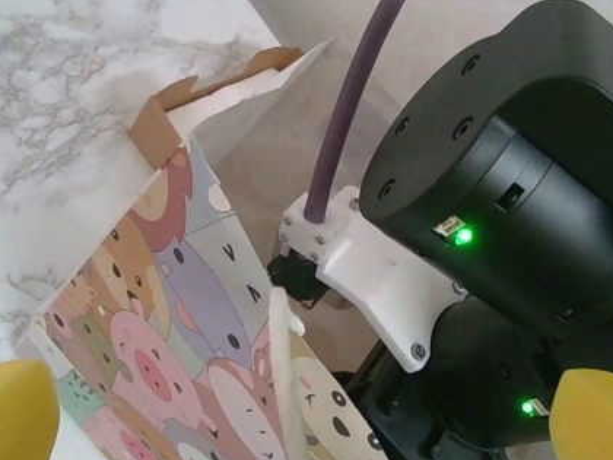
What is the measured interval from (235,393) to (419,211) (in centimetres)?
12.8

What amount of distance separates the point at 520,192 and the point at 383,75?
0.612 metres

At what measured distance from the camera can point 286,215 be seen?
0.685 feet

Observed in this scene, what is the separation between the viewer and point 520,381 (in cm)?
18.2

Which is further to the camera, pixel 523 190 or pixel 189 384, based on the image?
pixel 189 384

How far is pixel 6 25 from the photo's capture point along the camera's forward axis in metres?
0.476

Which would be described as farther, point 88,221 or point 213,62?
point 213,62

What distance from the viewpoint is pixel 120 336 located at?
265mm

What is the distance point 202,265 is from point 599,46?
0.443 feet

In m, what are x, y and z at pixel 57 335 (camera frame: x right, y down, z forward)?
(-0.138, 0.058, 0.316)

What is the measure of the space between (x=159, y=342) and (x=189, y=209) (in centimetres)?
7.9

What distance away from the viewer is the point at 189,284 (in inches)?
8.18

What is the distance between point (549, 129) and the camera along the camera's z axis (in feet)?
0.377

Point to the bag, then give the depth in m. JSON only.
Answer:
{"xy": [171, 351], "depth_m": 0.240}

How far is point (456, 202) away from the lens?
4.86 inches

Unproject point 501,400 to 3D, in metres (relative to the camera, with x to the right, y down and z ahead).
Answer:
(0.064, 0.056, 0.189)

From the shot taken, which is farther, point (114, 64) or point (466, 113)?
point (114, 64)

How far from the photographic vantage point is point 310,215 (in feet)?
0.655
